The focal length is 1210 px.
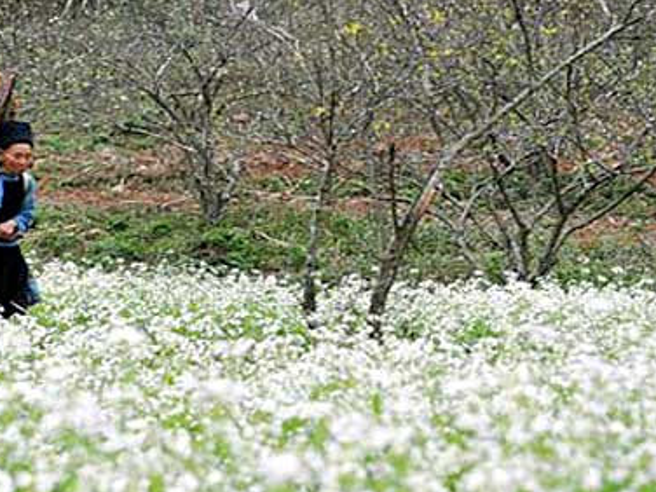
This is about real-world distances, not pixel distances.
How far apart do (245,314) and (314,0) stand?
24.5ft

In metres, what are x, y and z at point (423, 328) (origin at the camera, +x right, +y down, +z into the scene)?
(0.83, 0.72, 10.57)

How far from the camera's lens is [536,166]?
17.7 metres

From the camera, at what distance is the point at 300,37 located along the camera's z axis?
656 inches

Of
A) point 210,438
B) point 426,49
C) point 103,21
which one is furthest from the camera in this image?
point 103,21

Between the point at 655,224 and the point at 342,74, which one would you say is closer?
the point at 342,74

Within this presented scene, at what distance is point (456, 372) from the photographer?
7.21 meters

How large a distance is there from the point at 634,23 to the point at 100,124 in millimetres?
18635

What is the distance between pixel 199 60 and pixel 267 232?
342cm

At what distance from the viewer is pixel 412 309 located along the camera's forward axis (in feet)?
38.0

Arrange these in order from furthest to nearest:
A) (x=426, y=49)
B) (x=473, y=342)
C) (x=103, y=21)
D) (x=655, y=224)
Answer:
1. (x=103, y=21)
2. (x=655, y=224)
3. (x=426, y=49)
4. (x=473, y=342)

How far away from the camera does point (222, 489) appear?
4780 mm

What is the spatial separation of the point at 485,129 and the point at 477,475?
19.0 ft

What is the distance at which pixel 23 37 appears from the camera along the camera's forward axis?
22468 millimetres

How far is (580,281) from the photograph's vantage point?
15682 mm

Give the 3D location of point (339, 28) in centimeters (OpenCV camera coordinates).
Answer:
(12, -221, 1240)

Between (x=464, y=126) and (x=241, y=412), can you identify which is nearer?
(x=241, y=412)

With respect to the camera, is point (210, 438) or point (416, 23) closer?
point (210, 438)

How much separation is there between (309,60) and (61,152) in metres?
14.1

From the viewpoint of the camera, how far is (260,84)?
21006 mm

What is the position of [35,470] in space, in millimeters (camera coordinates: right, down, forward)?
(-1274, 978, 5284)

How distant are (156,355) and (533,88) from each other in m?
3.66

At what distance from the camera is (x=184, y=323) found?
11.3 metres
